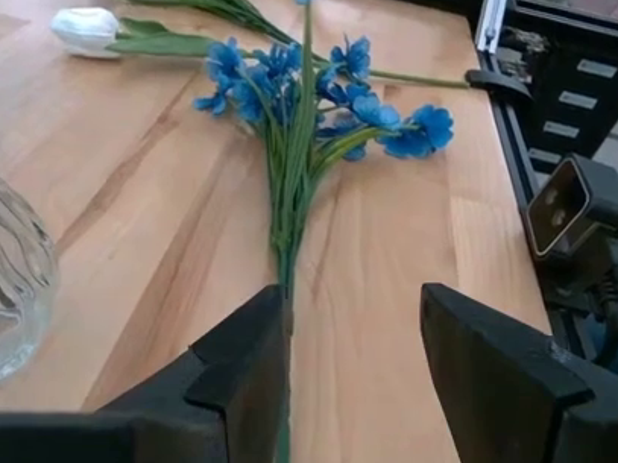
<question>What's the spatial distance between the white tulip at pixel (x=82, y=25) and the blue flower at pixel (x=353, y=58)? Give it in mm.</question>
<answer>197 mm</answer>
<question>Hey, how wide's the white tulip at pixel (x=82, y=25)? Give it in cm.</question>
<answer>4.4 cm</answer>
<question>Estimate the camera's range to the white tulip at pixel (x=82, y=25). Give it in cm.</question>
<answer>35.1 cm</answer>
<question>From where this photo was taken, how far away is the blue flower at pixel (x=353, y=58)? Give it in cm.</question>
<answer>32.1 cm</answer>
